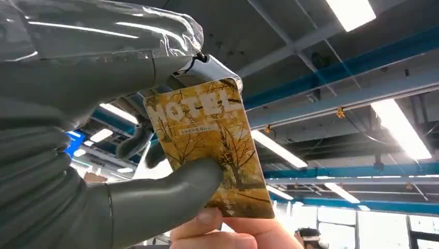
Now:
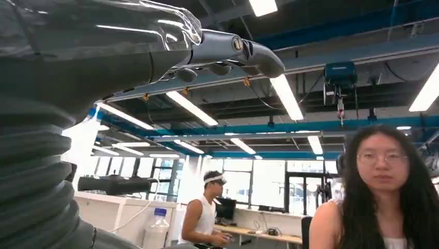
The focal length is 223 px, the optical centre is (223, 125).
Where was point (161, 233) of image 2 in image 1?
out of view
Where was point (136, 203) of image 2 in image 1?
out of view
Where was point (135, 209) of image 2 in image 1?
out of view
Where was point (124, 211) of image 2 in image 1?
out of view
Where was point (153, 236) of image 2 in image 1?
out of view
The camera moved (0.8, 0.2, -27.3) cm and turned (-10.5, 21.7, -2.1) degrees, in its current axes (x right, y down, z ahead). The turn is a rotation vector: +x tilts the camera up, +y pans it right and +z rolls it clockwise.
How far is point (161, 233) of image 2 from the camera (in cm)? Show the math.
Match in image 1: out of view, so can't triangulate
Estimated depth ≈ 54.8 cm
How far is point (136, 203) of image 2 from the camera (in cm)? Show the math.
Match in image 1: out of view, so can't triangulate
Estimated depth ≈ 56.3 cm
